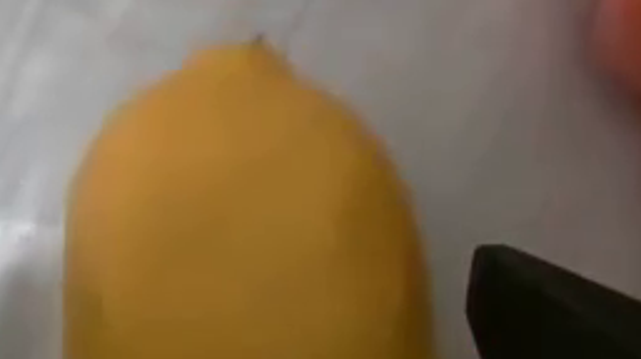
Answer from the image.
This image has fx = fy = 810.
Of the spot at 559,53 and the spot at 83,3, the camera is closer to the spot at 83,3.
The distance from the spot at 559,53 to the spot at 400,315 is 8 cm.
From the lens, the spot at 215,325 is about 10 cm away.
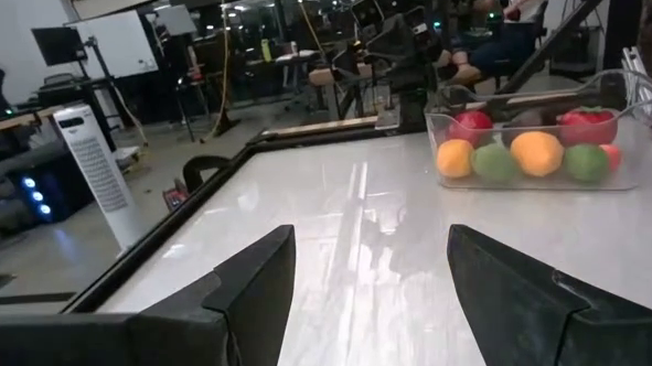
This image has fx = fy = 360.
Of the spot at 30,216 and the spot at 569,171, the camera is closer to the spot at 569,171.
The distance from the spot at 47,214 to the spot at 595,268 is 373 cm.
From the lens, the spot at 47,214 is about 302 cm away.
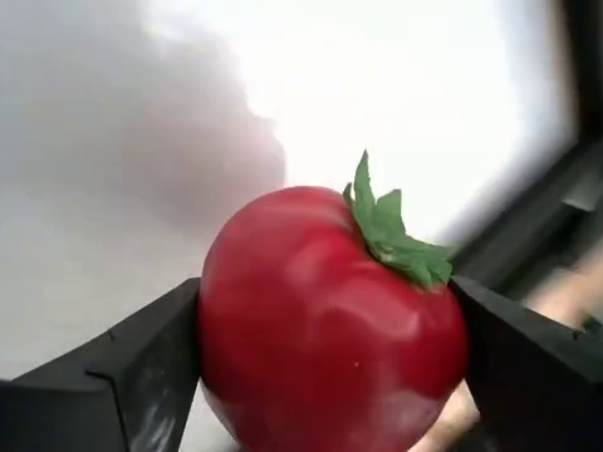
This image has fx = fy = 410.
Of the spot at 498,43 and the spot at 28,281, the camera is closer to the spot at 28,281.
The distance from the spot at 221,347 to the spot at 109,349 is 2 cm.
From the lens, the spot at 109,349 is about 7 cm away.
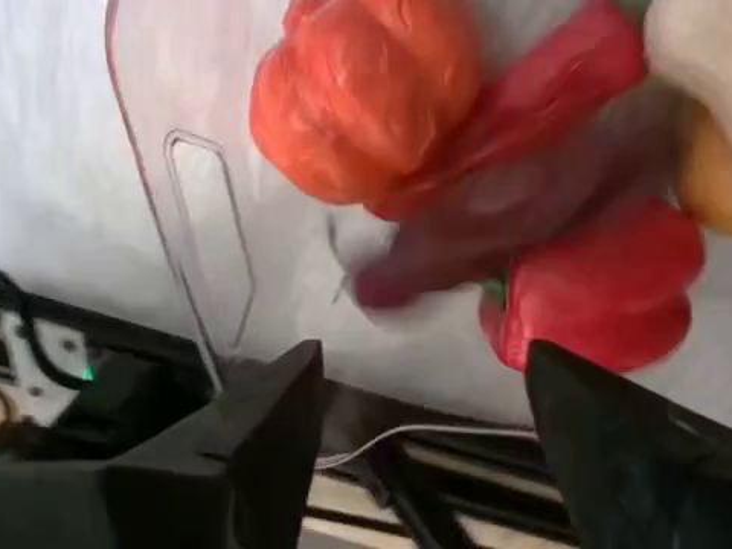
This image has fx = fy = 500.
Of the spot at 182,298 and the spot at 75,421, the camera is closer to the spot at 75,421.
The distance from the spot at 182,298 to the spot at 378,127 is 20 cm.
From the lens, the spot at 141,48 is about 22 cm away.
